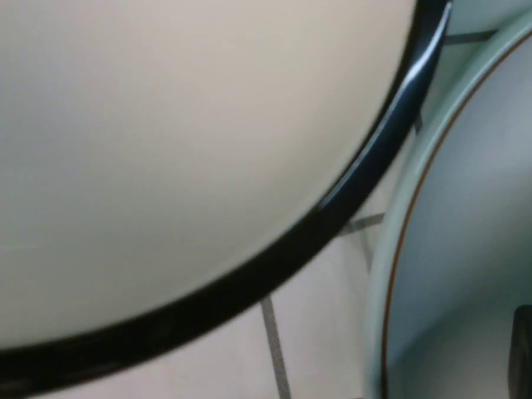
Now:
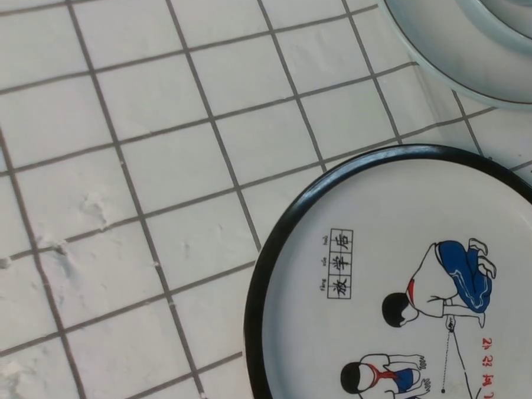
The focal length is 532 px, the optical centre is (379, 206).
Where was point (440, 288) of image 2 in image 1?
out of view
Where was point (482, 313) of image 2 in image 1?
out of view
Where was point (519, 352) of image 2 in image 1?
out of view
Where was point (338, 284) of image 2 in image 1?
out of view
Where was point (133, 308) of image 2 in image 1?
out of view
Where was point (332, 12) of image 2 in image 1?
out of view
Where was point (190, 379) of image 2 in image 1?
out of view
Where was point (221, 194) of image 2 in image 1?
out of view
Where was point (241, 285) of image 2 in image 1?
out of view
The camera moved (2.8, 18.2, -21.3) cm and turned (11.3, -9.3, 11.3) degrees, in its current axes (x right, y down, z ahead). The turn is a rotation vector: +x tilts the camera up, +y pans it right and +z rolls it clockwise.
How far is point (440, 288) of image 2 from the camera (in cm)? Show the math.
Same point in image 1: out of view, so can't triangulate
Estimated depth ≈ 29.0 cm
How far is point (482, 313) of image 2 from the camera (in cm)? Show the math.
Same point in image 1: out of view, so can't triangulate
Estimated depth ≈ 29.3 cm
